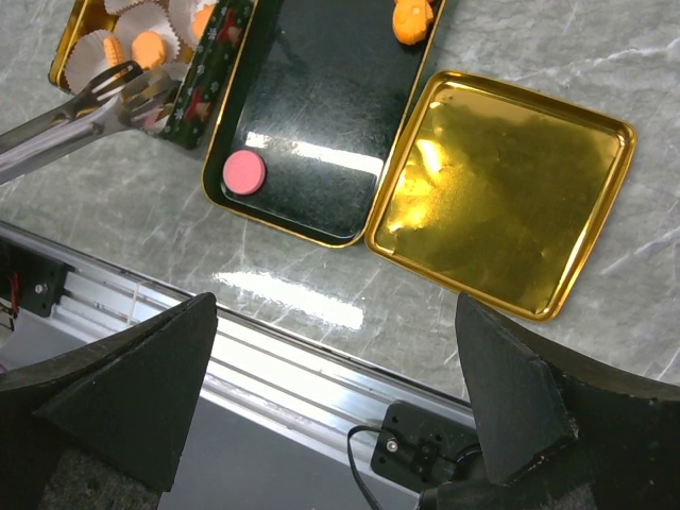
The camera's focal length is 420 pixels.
**the spot at pixel column 388, row 41 vs the spot at pixel column 28, row 432, which is further away
Reply in plain English.**
Looks like the spot at pixel column 388, row 41.

**depth from camera for the spot at pixel column 265, row 120
Reply in plain English.**
Estimated at 42.2 cm.

**How far back from the lens is the spot at pixel column 460, row 371? Reply in plain English.**
It's 36.8 cm away.

**Range to the spot at pixel column 240, row 409? Reply in plain English.**
Around 42.6 cm.

**What's the depth of the spot at pixel column 124, row 442 in this frame? Reply in plain English.**
I'd estimate 9.0 cm.

**Work out how far the spot at pixel column 447, row 441 is from the camera's viewpoint. Reply in plain English.**
36.2 cm.

